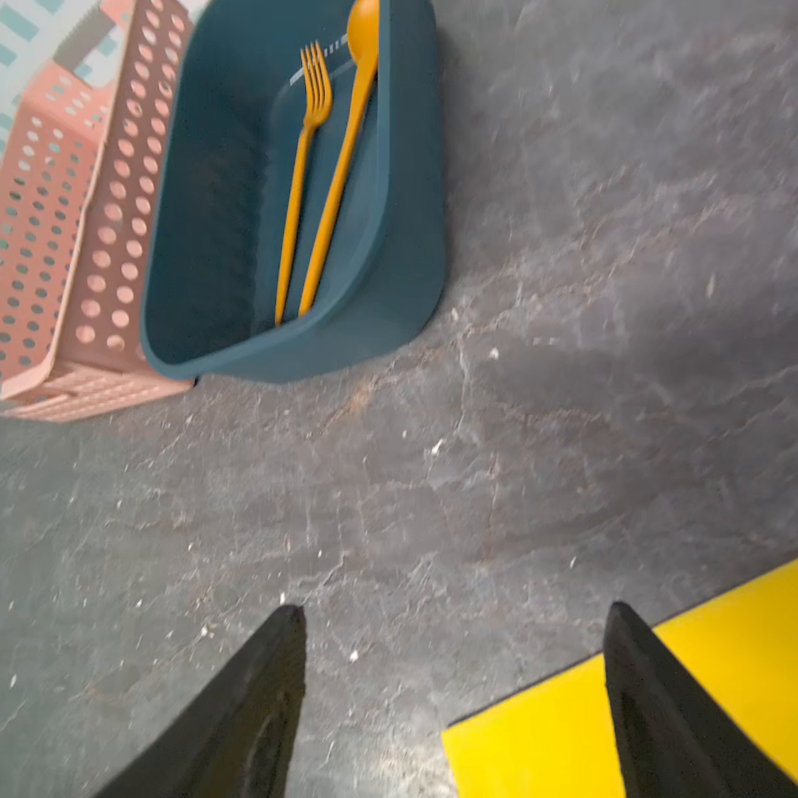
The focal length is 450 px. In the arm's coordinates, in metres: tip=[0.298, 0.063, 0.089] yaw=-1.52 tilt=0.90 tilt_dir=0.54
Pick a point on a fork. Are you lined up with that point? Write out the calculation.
Fork: at (312, 56)
Spot straight below the gripper: (565, 590)
Offset right in the image ≈ -0.142 m
Offset up in the image ≈ 0.309 m
Image right, in the arm's axes = (cos(yaw), sin(yaw)) = (cos(-1.52), sin(-1.52)) = (0.051, -0.999)
Image up, in the arm's axes = (-sin(yaw), cos(yaw)) = (0.999, 0.051)
Move = offset right × image right + offset up × image up = -0.142 × (0.051, -0.999) + 0.309 × (0.999, 0.051) = (0.301, 0.158) m
New position = tip + move = (0.298, 0.063) + (0.301, 0.158) = (0.599, 0.221) m
Length of the move = √(0.301² + 0.158²) = 0.340 m
Lined up (within 0.02 m)? 0.340 ≥ 0.02, so no
